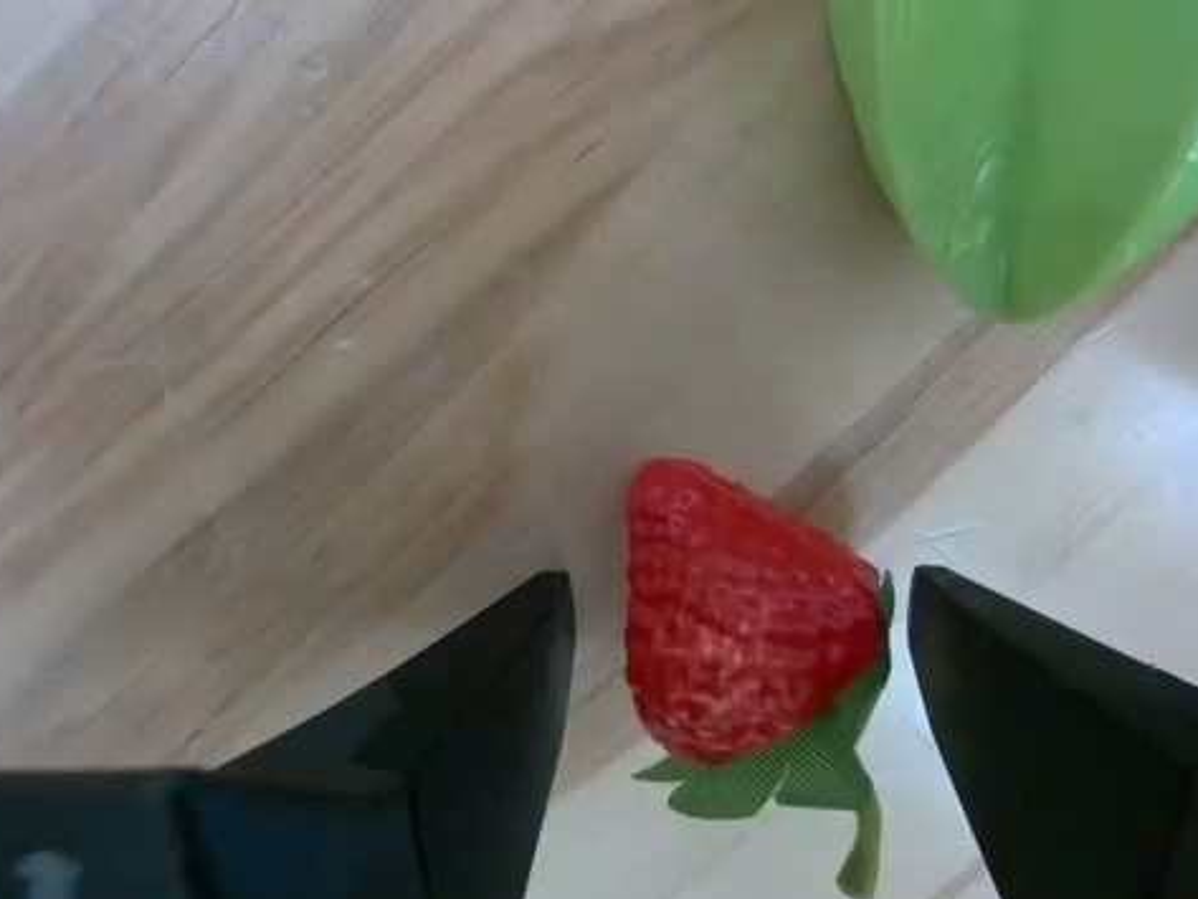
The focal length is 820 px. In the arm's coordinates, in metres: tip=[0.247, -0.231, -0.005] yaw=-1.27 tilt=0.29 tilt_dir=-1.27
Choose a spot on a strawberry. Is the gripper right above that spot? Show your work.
Strawberry: at (733, 616)
Where the gripper would land: (734, 607)
Error right in the image ≈ -0.005 m
Error up in the image ≈ 0.007 m
Image right, in the arm's axes = (cos(yaw), sin(yaw)) = (cos(-1.27), sin(-1.27)) = (0.296, -0.955)
Image up, in the arm's axes = (-sin(yaw), cos(yaw)) = (0.955, 0.296)
Move = error right · image right + error up · image up = -0.005 · (0.296, -0.955) + 0.007 · (0.955, 0.296) = (0.005, 0.007) m
Target = tip + move = (0.247, -0.231) + (0.005, 0.007) = (0.252, -0.224) m
Length of the move = √(0.005² + 0.007²) = 0.009 m
Lined up (within 0.02 m)? 0.009 < 0.02, so yes
